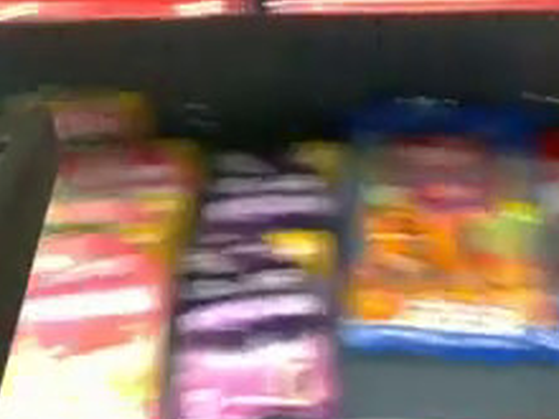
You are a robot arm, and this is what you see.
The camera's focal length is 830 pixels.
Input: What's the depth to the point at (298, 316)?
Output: 617 mm
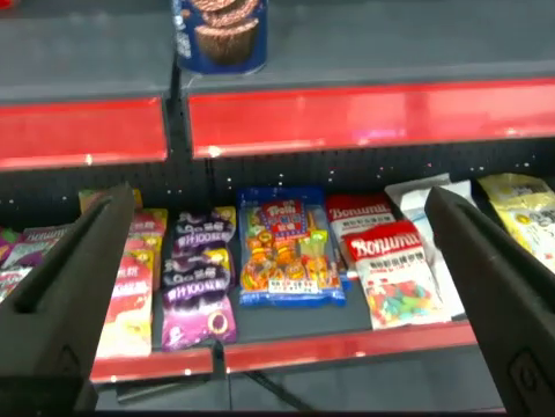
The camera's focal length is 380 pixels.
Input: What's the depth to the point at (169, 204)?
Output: 722 mm
